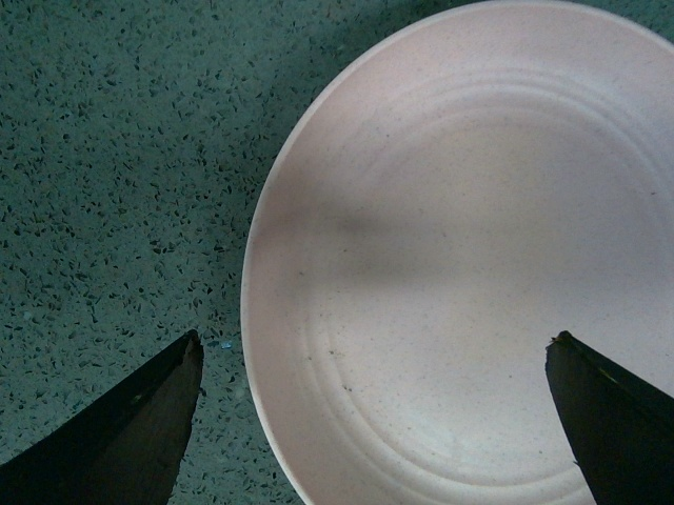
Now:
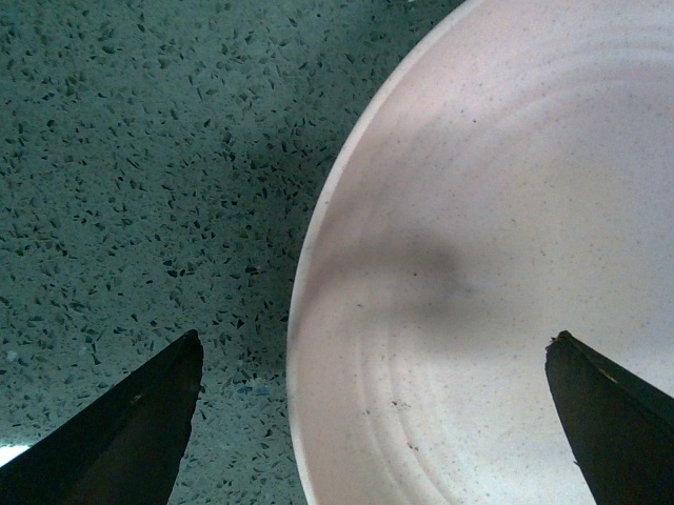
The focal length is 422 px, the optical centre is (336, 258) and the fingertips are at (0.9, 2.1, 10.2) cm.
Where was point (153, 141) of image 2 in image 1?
[144, 150]
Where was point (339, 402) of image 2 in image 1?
[286, 348]
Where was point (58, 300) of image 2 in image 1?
[66, 271]
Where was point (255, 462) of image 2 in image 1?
[221, 403]
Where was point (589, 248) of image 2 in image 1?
[479, 231]
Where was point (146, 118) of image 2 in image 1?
[139, 133]
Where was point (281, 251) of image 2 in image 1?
[242, 234]
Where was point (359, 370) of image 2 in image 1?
[302, 325]
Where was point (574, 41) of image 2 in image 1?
[459, 78]
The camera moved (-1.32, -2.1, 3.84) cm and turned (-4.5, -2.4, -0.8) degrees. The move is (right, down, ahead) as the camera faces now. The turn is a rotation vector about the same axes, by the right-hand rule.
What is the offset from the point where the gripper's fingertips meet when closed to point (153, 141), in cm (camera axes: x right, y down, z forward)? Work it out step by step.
Match in image 1: (144, 150)
Lens distortion: small
Without the rotation = (144, 150) rotated by (4.5, 2.4, 0.8) degrees = (162, 114)
Parallax in y = 114 − 141 = -27 px
Pixels from centre = 114 − 258 = -144 px
Depth = (focal length × move down − pixels from centre × move ahead) / parallax = (422 × (-2.1) − (-144) × 3.84) / (-27) = (-886.2 − (-552.96)) / (-27) = -333.24 / (-27) = 12.3 cm
Right of the camera = (x − centre x) × depth / focal length = (153 − 336) × 12.3 / 422 = -5.3 cm
Down from the camera = (y − centre y) × depth / focal length = (141 − 258) × 12.3 / 422 = -3.4 cm
Offset = (right, down, depth) − fingertips = (-5.3, -3.4, 12.3) − (0.9, 2.1, 10.2) = (-6.2, -5.5, 2.1) cm
If I closed now, would that point be between the fingertips? no
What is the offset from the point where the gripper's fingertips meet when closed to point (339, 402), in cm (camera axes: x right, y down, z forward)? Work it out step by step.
Match in image 1: (286, 348)
Lens distortion: small
Without the rotation = (286, 348) rotated by (4.5, 2.4, 0.8) degrees = (303, 313)
Parallax in y = 313 − 402 = -89 px
Pixels from centre = 313 − 258 = 55 px
Depth = (focal length × move down − pixels from centre × move ahead) / parallax = (422 × (-2.1) − 55 × 3.84) / (-89) = (-886.2 − 211.2) / (-89) = -1097.4 / (-89) = 12.3 cm
Right of the camera = (x − centre x) × depth / focal length = (339 − 336) × 12.3 / 422 = 0.1 cm
Down from the camera = (y − centre y) × depth / focal length = (402 − 258) × 12.3 / 422 = 4.2 cm
Offset = (right, down, depth) − fingertips = (0.1, 4.2, 12.3) − (0.9, 2.1, 10.2) = (-0.8, 2.1, 2.1) cm
If I closed now, would that point be between the fingertips? no
